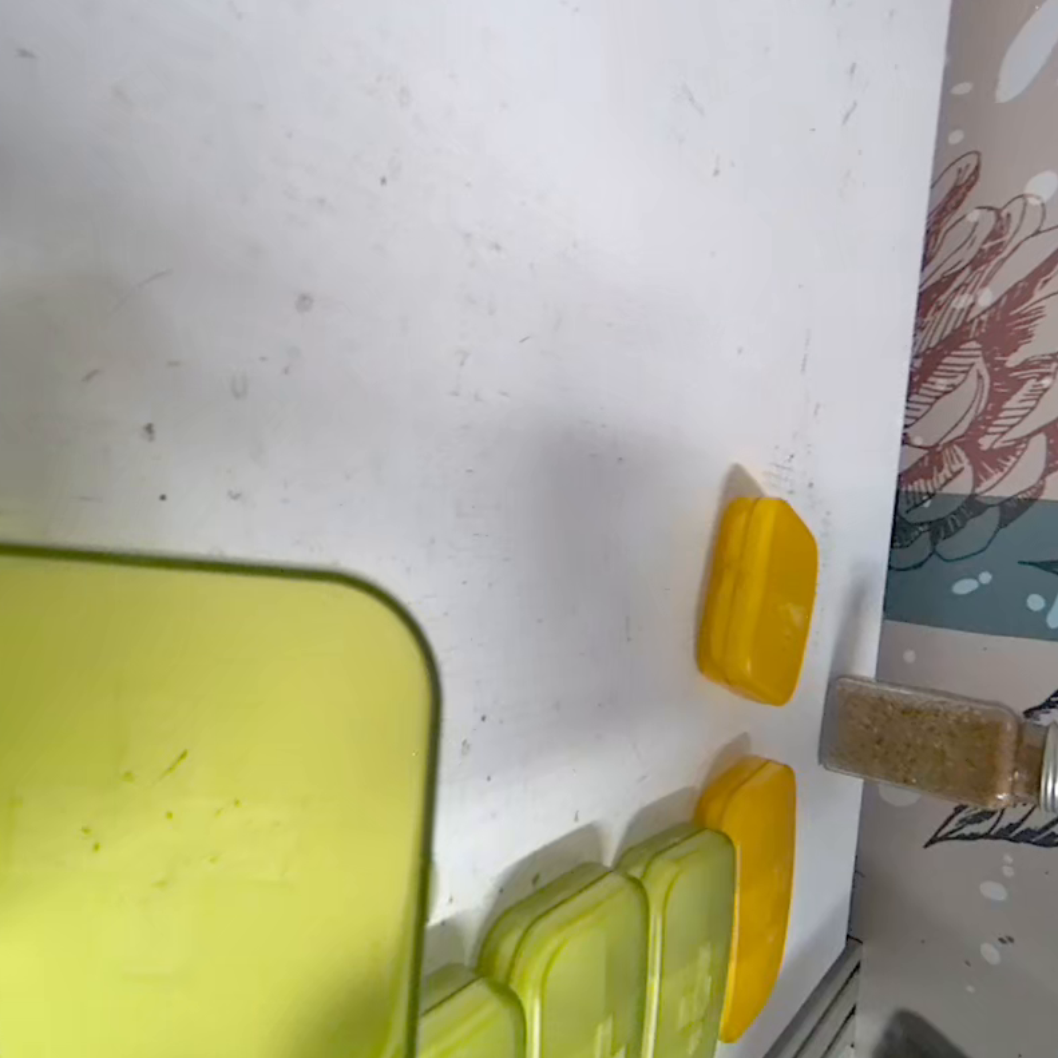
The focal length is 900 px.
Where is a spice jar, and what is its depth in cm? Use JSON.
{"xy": [978, 753], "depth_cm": 45.3}
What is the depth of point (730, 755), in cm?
38.9
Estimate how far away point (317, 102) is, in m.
0.169
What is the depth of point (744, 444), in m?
0.363
